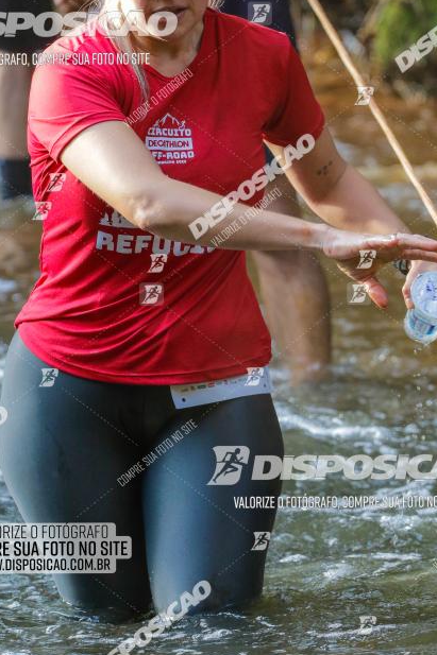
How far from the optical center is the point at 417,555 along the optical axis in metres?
7.28

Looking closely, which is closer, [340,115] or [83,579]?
[83,579]

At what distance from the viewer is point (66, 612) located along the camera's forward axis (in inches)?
254

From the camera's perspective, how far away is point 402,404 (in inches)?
372

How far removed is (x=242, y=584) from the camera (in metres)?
6.01

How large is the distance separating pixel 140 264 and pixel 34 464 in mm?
547

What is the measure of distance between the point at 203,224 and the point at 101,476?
1.00 meters

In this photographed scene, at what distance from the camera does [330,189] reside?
6396 millimetres

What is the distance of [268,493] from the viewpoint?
19.9 feet

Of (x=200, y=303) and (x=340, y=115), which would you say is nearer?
(x=200, y=303)

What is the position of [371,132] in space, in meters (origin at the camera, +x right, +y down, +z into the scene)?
(0.90, -1.15, 16.43)

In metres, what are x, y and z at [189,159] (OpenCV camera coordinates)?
(-0.06, -0.34, 5.71)

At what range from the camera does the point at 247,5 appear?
9141 mm

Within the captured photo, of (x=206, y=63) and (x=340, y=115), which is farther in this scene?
(x=340, y=115)

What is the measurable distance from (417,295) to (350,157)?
9897 mm

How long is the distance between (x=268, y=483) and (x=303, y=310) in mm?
3492

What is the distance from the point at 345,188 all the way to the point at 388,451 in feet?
8.11

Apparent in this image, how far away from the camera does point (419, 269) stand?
5.80 metres

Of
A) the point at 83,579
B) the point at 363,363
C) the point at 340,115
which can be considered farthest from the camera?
the point at 340,115

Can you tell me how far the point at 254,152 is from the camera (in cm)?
590

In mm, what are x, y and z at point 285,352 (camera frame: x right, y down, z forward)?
(232, 89, 9735)

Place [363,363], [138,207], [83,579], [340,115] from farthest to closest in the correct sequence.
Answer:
1. [340,115]
2. [363,363]
3. [83,579]
4. [138,207]

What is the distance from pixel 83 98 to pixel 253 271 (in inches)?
265
